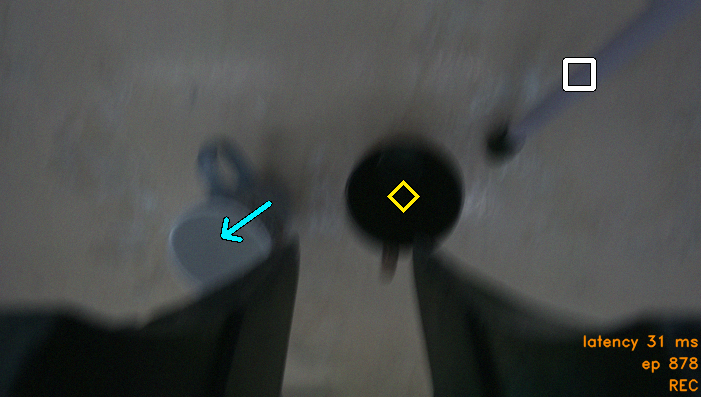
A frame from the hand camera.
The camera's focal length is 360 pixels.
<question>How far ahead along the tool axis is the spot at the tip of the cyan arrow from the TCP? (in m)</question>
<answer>0.055</answer>
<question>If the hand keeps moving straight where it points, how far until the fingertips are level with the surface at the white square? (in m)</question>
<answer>0.091</answer>
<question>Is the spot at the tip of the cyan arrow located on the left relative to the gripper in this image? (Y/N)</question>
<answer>Y</answer>
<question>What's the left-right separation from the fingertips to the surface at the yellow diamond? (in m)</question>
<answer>right 0.038</answer>
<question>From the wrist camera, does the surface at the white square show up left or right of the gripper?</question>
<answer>right</answer>
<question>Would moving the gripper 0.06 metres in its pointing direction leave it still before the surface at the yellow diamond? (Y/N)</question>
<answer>Y</answer>
